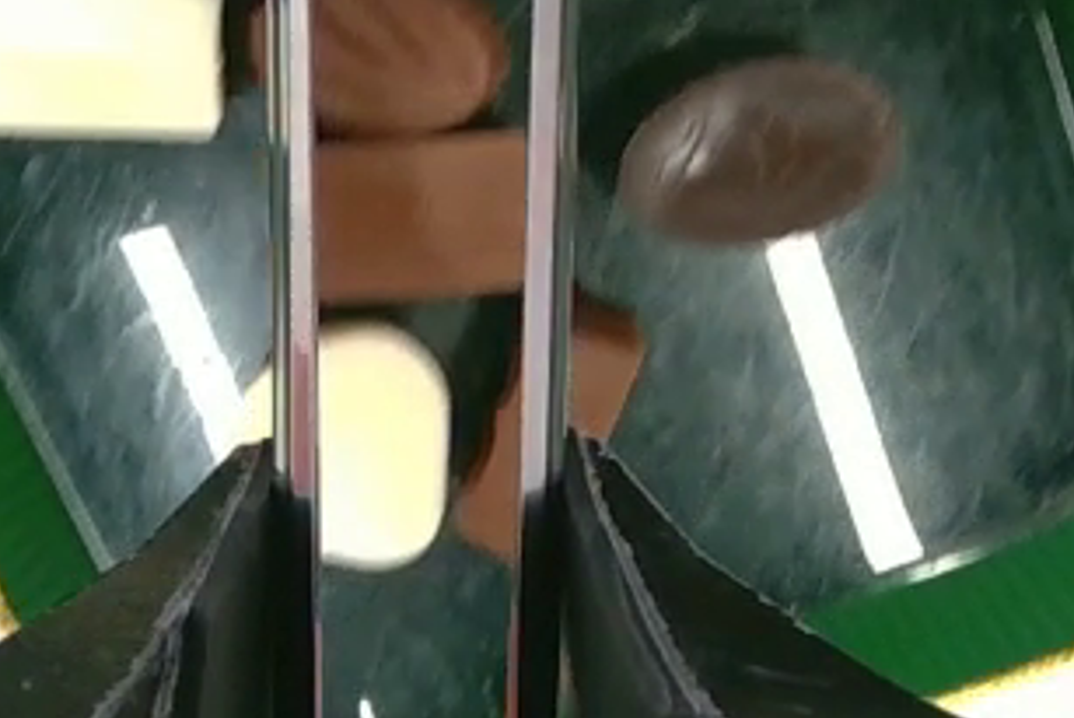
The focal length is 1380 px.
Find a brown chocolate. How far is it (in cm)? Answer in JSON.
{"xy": [767, 148], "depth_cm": 18.1}
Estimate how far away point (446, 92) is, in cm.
18.3
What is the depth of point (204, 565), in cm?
10.5
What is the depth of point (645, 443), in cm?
21.2
